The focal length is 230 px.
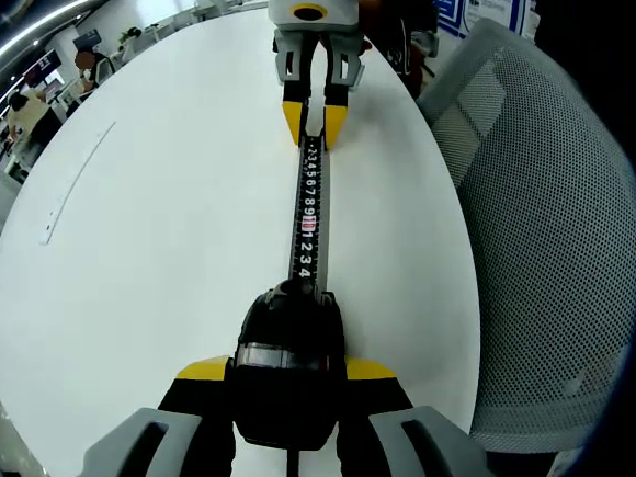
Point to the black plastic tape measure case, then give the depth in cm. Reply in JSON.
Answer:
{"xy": [287, 333], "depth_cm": 8.3}

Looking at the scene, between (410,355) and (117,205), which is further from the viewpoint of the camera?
(117,205)

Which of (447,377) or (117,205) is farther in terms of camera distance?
(117,205)

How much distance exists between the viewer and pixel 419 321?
157 millimetres

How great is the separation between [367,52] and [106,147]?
1.927ft

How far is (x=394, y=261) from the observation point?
7.05 inches

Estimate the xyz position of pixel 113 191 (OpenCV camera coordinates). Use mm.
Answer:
(-288, -72, 233)

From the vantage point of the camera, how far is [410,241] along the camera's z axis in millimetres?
186

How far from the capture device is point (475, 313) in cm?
15.7

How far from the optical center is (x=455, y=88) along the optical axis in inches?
9.35

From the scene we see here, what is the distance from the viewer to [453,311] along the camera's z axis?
159 millimetres

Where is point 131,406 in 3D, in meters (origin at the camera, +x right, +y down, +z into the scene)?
(-0.169, 0.156, 0.119)

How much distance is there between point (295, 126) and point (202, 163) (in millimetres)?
115

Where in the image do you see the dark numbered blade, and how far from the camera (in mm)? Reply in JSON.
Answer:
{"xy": [307, 219], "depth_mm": 192}

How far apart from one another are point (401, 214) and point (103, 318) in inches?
12.50

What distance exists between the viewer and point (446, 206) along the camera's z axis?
0.201m

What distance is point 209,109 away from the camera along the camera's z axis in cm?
29.2

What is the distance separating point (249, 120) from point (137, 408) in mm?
351

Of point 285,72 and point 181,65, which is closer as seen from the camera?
point 285,72
